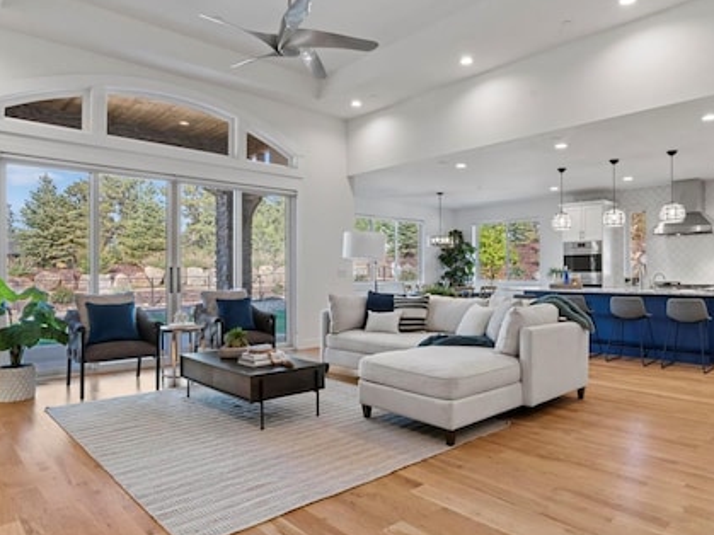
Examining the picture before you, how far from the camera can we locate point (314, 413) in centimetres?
409

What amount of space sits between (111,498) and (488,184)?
24.8 ft

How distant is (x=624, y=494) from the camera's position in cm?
252

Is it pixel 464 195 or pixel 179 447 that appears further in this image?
pixel 464 195

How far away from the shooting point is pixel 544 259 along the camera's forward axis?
10.4 meters

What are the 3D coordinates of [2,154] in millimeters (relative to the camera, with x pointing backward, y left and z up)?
(-5371, 3447, 1106)

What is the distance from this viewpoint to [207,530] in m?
2.30

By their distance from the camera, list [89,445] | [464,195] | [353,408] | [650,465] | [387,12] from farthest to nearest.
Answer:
1. [464,195]
2. [387,12]
3. [353,408]
4. [89,445]
5. [650,465]

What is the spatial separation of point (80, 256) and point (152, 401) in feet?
7.17

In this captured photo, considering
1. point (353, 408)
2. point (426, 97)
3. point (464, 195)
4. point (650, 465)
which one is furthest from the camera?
point (464, 195)

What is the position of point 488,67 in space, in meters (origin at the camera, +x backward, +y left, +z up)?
(-5.86, -1.52, 2.28)

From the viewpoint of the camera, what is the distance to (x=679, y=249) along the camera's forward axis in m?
8.44

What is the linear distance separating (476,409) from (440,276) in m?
8.82

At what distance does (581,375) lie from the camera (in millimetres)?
4337

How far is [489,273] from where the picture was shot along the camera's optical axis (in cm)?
1173

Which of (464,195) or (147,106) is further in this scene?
(464,195)

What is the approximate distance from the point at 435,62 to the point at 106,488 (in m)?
5.12

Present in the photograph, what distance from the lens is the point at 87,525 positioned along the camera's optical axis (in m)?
2.39

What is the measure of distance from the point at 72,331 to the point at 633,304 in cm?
609

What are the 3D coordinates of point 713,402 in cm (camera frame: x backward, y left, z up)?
(-421, -306, -116)

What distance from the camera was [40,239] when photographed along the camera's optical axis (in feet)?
18.5

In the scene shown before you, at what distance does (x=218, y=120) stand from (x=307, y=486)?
17.8ft

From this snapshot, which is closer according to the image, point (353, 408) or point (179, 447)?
point (179, 447)
